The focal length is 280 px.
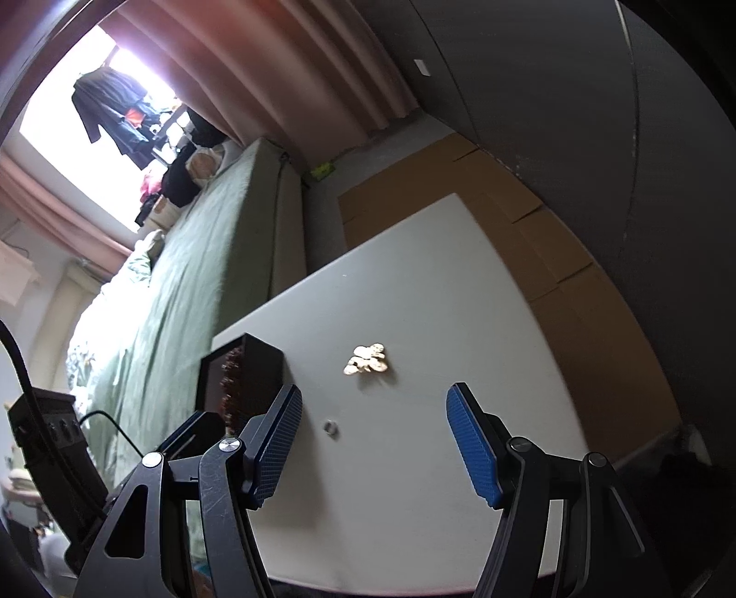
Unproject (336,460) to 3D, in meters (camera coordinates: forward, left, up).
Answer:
(0.227, 0.032, -0.127)

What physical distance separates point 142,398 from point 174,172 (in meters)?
1.485

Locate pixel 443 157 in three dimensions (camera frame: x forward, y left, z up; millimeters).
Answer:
(1031, -297, 670)

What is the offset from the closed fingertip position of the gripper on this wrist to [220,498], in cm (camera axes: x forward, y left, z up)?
(-7.7, 3.9, -0.8)

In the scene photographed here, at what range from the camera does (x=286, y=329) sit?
34.0cm

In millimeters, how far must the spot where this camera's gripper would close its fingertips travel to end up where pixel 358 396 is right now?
123

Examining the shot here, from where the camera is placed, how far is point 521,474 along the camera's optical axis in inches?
2.41

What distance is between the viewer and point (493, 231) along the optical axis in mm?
758

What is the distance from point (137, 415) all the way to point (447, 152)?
4.749ft

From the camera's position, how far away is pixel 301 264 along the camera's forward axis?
94.5cm

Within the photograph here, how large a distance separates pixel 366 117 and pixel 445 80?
24.53 inches

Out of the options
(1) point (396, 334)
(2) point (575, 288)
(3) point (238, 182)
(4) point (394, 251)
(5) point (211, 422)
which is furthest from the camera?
(3) point (238, 182)

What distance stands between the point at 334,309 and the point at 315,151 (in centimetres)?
144.4

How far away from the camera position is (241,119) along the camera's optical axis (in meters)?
1.104

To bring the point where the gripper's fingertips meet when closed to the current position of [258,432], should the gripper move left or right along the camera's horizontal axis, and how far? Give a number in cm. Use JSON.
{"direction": "left", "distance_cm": 3.9}

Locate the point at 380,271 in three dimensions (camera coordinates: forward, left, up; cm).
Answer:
(29.8, -0.9, 4.8)

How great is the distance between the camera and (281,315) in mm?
358

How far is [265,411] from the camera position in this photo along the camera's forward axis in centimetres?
26.1

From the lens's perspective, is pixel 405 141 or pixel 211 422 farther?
pixel 405 141

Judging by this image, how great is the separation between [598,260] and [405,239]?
1.927 feet

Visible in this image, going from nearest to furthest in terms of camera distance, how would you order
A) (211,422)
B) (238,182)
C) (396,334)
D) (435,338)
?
1. (211,422)
2. (435,338)
3. (396,334)
4. (238,182)

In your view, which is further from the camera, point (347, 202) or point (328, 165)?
point (328, 165)

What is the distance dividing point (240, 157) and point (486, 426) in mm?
1547

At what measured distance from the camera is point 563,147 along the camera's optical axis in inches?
17.00

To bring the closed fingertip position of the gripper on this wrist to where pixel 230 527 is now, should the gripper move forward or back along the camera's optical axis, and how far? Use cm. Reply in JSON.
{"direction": "back", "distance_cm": 8.5}

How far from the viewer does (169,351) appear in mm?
548

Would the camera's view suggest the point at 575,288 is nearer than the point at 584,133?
No
